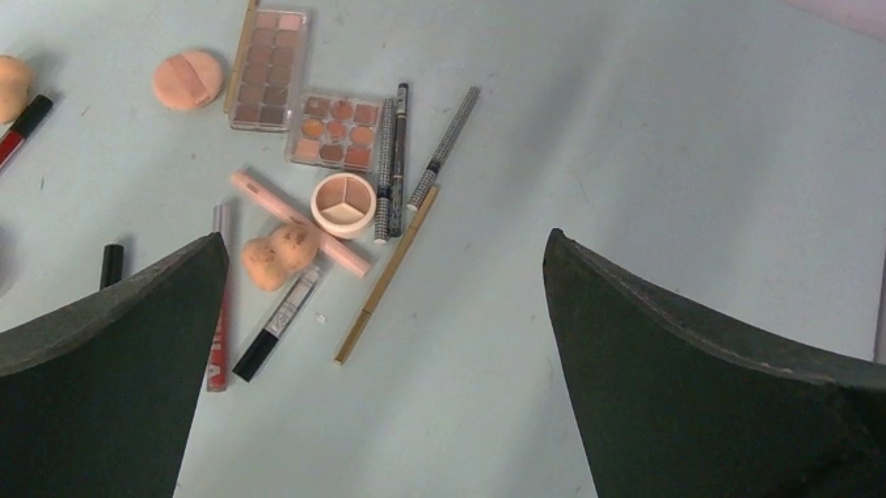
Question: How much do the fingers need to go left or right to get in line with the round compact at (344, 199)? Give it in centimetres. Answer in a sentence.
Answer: Relative to the jaws, the side-to-side position of the round compact at (344, 199) is 3.2 centimetres to the left.

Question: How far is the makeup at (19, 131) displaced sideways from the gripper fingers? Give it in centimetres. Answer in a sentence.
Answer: Measured left/right from the fingertips, the makeup at (19, 131) sits 29.2 centimetres to the left.

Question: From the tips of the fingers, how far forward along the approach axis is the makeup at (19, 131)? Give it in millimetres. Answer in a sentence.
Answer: In the pointing direction, the distance still to close between the jaws and the makeup at (19, 131) is 233 millimetres.

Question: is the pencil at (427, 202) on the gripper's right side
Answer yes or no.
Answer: yes

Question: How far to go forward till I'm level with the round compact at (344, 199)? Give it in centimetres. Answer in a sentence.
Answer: Only counting the approach direction, the round compact at (344, 199) is forward of the fingertip plane by 17.9 centimetres.

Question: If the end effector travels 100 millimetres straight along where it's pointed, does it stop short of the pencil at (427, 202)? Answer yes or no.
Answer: yes

